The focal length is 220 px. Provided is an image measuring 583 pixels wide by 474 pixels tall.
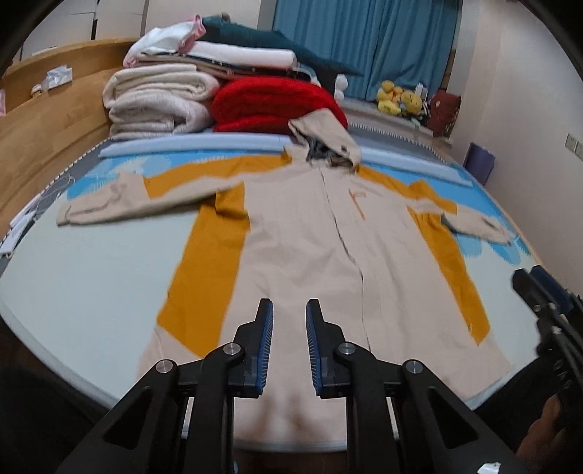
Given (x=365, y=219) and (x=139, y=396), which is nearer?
(x=139, y=396)

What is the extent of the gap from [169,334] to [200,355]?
0.053 metres

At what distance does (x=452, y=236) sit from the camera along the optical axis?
18.86 inches

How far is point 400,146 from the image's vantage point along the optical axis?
1.121 metres

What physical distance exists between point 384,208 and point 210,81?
84.4 cm

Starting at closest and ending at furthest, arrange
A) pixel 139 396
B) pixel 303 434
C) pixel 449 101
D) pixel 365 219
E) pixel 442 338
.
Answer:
pixel 139 396
pixel 303 434
pixel 442 338
pixel 365 219
pixel 449 101

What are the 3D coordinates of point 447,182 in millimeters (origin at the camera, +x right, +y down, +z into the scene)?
(758, -307, 853)

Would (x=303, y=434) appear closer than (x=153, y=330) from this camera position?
Yes

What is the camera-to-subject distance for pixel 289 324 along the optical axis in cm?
29.6

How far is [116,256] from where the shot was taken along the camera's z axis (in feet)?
1.090

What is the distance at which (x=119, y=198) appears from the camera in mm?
429

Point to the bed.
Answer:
[91,277]

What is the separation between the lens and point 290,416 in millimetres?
203

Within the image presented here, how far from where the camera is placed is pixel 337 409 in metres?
0.214

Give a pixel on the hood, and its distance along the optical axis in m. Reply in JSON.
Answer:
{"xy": [328, 139], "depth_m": 0.715}

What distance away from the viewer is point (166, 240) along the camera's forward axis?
381 millimetres

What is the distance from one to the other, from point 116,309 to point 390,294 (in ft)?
1.498

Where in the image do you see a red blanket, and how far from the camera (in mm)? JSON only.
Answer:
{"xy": [277, 106], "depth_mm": 756}

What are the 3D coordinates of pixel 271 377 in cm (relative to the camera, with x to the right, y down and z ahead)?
(-2.3, 16.0, 23.8)

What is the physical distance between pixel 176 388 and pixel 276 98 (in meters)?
0.914
